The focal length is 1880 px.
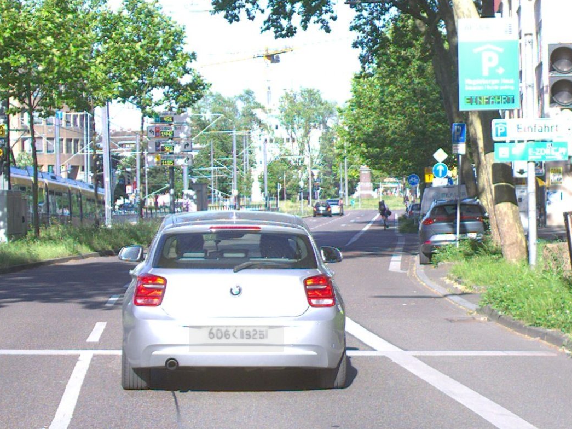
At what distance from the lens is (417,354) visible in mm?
18266

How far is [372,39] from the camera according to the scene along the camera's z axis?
71101mm

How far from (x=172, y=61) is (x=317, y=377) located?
5524 cm

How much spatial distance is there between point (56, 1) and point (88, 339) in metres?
30.7

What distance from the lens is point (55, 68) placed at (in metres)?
49.7

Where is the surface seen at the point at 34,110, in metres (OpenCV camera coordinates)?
(-6.82, -2.81, 50.95)

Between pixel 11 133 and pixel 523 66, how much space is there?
27004 millimetres

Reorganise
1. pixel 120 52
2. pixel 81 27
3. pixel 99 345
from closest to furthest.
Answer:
pixel 99 345 → pixel 81 27 → pixel 120 52

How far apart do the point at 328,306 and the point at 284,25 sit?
4184 cm

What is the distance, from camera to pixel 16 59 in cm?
4175

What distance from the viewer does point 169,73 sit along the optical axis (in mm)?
68639

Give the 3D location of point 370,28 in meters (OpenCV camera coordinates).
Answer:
(3.17, -6.92, 70.09)

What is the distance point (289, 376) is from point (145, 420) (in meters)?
1.31

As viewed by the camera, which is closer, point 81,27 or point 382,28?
point 81,27

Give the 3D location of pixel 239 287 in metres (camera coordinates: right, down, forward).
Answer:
(-0.34, 0.53, 13.70)

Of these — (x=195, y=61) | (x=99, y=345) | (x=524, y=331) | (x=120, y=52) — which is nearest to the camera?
(x=99, y=345)

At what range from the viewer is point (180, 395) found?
1456cm

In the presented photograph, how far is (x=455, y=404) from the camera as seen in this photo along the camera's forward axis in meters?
14.0

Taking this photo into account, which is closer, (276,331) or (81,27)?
(276,331)

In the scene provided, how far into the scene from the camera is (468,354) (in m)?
18.2

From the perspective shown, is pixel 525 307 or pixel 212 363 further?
pixel 525 307

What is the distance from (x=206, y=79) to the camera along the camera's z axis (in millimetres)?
69560

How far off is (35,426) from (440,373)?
4889 millimetres
